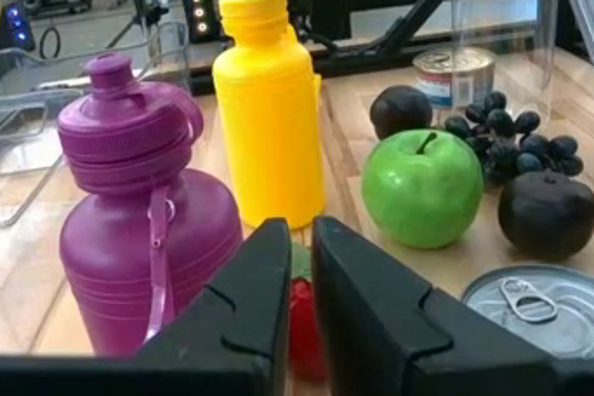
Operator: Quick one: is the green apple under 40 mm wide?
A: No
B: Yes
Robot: A
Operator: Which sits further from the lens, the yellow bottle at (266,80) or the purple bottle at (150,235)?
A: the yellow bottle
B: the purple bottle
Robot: A
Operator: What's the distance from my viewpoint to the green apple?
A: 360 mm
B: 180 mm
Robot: A
